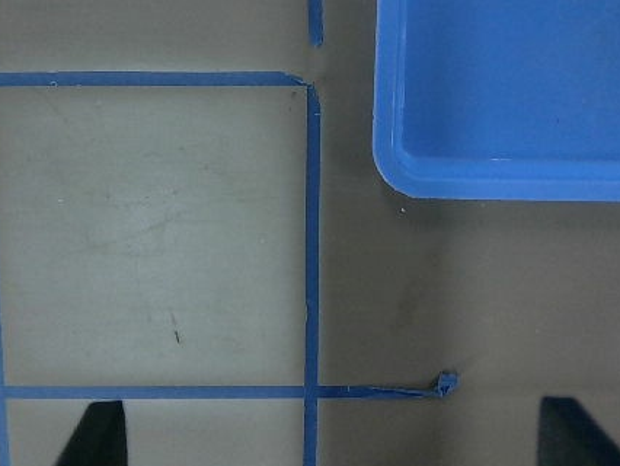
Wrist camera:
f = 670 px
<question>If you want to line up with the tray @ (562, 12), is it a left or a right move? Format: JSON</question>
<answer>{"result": "right"}</answer>
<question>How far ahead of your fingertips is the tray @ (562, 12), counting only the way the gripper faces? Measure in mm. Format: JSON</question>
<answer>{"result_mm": 331}</answer>
